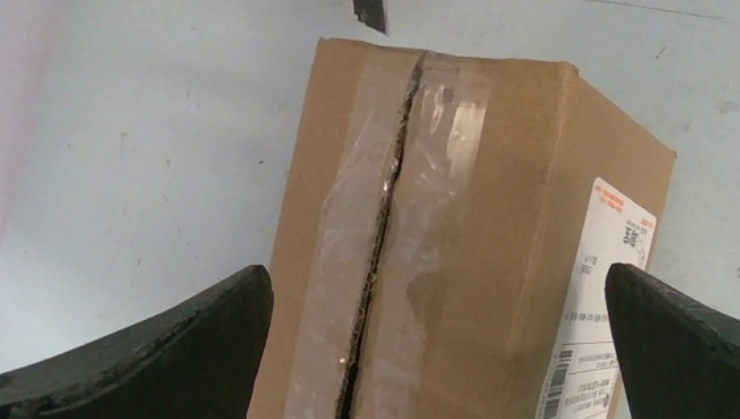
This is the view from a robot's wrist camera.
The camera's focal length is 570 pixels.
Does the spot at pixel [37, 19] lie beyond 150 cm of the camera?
Nope.

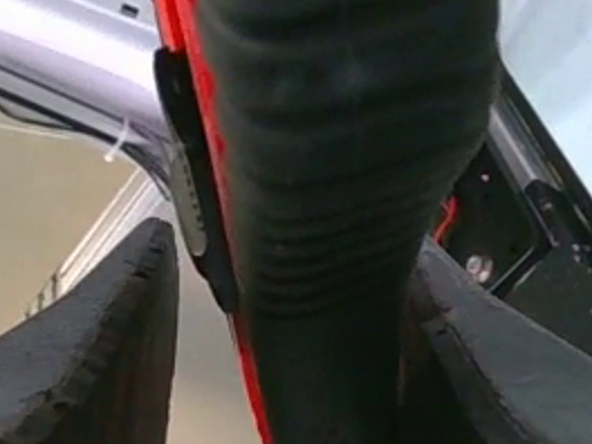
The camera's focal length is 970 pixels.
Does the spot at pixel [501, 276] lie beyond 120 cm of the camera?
Nope.

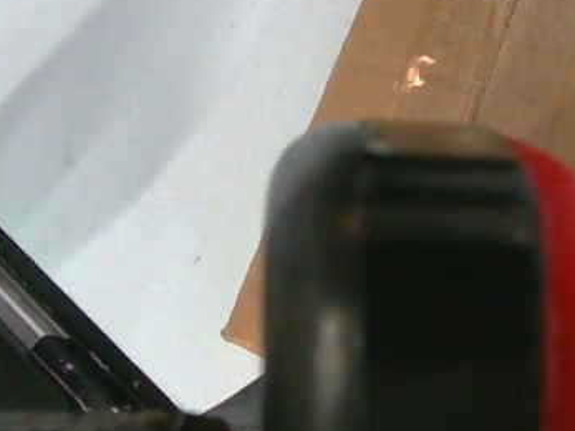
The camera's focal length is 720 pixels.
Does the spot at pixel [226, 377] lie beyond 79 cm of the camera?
Nope.

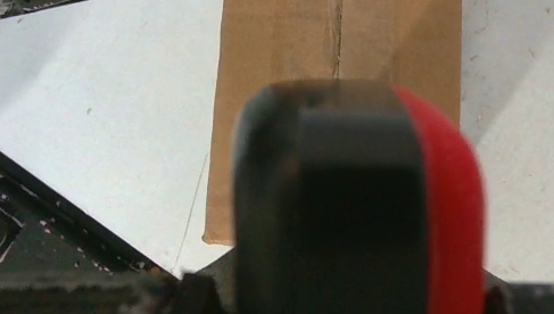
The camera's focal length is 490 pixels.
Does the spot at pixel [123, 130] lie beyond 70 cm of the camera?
Nope.

